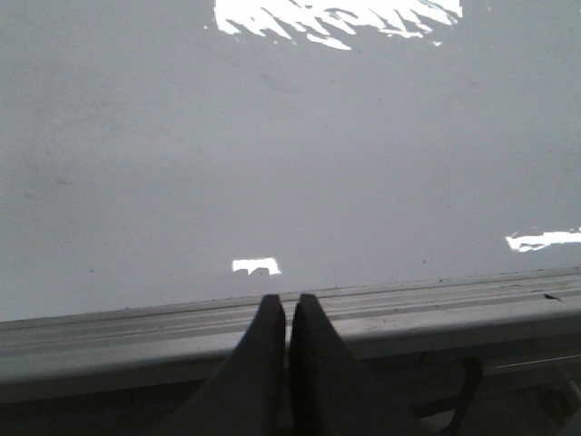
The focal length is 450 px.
Measure the straight-line distance from the surface at (428, 99) to the surface at (404, 97). [millimetres]
Answer: 14
The surface at (215, 279) or the surface at (476, 45), which one's closer?
Answer: surface at (215, 279)
Check the photo: how much farther is the surface at (428, 99) than the surface at (54, 129)? [millimetres]
Answer: 51
Camera-to-surface at (357, 250) range? [millimetres]
Answer: 218
How far does the surface at (140, 230) lie from the point of view of this shot? [millimetres]
Answer: 195
I'd like the distance from the camera to the surface at (404, 97). [millimetres]
Answer: 246
